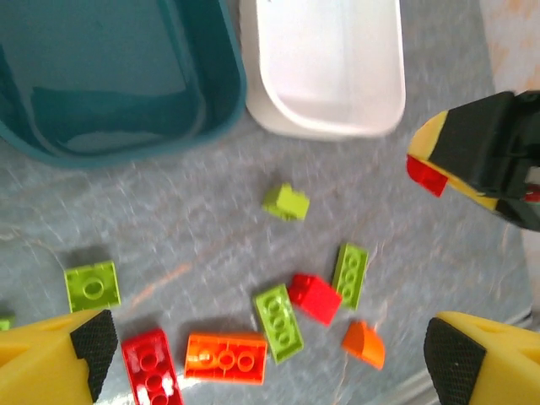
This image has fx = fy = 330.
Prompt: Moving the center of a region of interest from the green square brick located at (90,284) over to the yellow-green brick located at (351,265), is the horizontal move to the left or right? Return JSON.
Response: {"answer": "right"}

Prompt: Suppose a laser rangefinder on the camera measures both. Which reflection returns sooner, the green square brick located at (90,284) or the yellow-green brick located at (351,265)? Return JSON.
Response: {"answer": "the green square brick"}

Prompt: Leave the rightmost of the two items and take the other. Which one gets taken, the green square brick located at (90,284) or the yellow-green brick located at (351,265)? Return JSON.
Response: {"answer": "the green square brick"}

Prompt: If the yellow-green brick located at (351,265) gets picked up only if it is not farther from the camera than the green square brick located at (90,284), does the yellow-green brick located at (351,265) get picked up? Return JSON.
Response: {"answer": "no"}

